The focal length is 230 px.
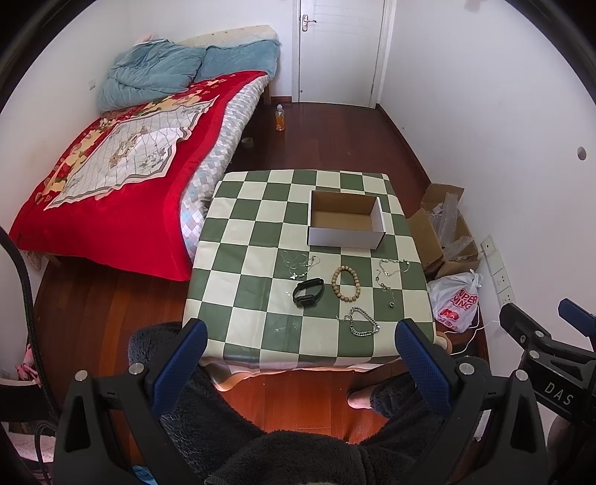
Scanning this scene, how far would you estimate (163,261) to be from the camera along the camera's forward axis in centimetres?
69.7

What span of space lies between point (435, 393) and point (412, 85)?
2.048 m

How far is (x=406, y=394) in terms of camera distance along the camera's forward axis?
1.439 ft

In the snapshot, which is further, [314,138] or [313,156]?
[314,138]

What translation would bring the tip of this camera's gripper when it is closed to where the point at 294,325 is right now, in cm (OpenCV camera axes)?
(-1.1, 11.3, 32.3)

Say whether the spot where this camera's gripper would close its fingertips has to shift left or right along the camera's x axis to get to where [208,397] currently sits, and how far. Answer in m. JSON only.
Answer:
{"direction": "left", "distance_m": 0.168}

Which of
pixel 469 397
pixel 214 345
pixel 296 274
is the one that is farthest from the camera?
pixel 296 274

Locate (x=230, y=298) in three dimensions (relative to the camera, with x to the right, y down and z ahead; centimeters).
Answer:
(-15.3, 9.9, 48.1)

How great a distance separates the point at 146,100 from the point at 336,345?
2.121m

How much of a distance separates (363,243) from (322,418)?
65.1 cm

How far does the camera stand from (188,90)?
4.374 ft

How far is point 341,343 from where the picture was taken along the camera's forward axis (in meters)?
0.434

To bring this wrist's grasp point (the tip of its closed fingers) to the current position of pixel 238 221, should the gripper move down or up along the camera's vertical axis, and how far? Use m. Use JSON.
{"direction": "up", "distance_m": 0.119}

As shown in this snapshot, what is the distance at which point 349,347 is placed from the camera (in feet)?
1.405

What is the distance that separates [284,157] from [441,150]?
107.2cm

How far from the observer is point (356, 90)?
1981 mm

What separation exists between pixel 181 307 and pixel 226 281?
0.568 m

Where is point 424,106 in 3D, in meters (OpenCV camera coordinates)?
(0.903, -1.056, 1.216)

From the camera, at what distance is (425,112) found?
4.029ft

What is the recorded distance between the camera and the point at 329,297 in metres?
0.489

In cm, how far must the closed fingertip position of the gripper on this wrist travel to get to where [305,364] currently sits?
34.8

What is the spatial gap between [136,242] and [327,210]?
64.1cm

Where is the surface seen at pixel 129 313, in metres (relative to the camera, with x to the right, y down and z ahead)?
(-0.837, 0.295, 0.864)

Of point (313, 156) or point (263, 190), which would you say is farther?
point (313, 156)

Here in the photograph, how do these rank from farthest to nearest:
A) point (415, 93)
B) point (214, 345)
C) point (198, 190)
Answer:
point (415, 93) > point (198, 190) > point (214, 345)

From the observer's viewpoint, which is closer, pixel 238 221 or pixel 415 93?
pixel 238 221

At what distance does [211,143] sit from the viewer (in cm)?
79.3
